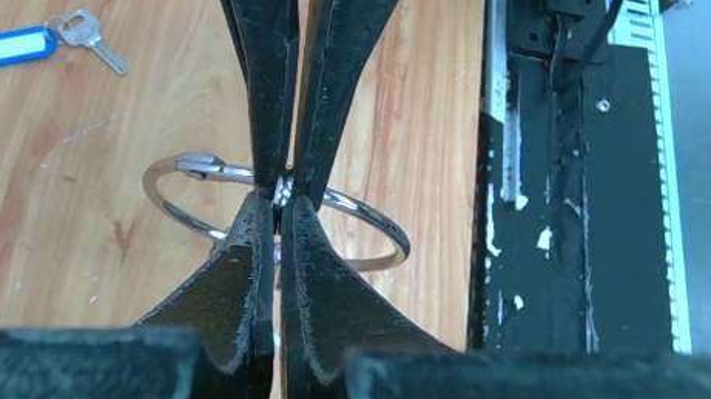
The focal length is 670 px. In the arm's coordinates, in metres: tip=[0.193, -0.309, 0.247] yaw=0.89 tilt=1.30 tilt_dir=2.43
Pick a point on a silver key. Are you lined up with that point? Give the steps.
Silver key: pixel (79, 25)
Spot straight below the gripper: (238, 330)
Offset right in the image ≈ -0.105 m
Offset up in the image ≈ 0.181 m
Image right, in the arm's axes = (cos(yaw), sin(yaw)) = (cos(0.89), sin(0.89)) = (0.629, 0.777)
Image up, in the arm's axes = (-sin(yaw), cos(yaw)) = (-0.777, 0.629)
Move = offset right × image right + offset up × image up = -0.105 × (0.629, 0.777) + 0.181 × (-0.777, 0.629) = (-0.207, 0.032) m
New position = tip + move = (0.193, -0.309) + (-0.207, 0.032) = (-0.014, -0.277) m
Length of the move = √((-0.207)² + 0.032²) = 0.209 m
Lined up (within 0.02 m)? 0.209 ≥ 0.02, so no
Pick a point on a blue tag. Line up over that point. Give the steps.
Blue tag: pixel (20, 45)
Spot straight below the gripper: (238, 330)
Offset right in the image ≈ -0.137 m
Offset up in the image ≈ 0.162 m
Image right, in the arm's axes = (cos(yaw), sin(yaw)) = (cos(0.89), sin(0.89)) = (0.629, 0.777)
Image up, in the arm's axes = (-sin(yaw), cos(yaw)) = (-0.777, 0.629)
Move = offset right × image right + offset up × image up = -0.137 × (0.629, 0.777) + 0.162 × (-0.777, 0.629) = (-0.212, -0.005) m
New position = tip + move = (0.193, -0.309) + (-0.212, -0.005) = (-0.019, -0.314) m
Length of the move = √((-0.212)² + (-0.005)²) = 0.212 m
Lined up before the move (within 0.02 m)? 0.212 ≥ 0.02, so no
